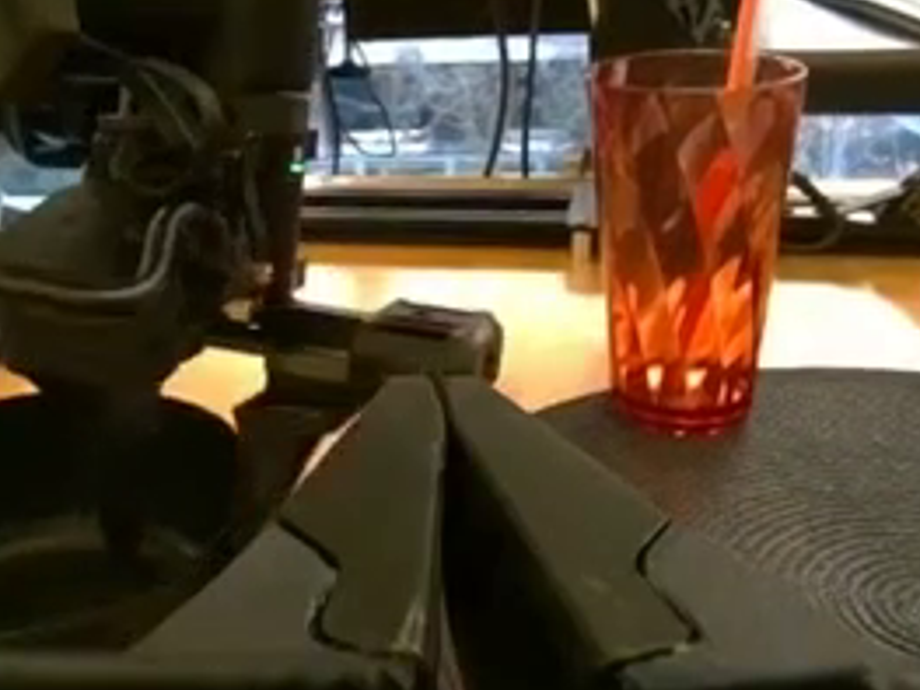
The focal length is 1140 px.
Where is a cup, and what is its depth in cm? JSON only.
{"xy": [690, 138], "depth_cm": 46.8}
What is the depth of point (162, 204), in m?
0.316
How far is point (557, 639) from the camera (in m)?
0.062
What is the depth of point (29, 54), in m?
0.280
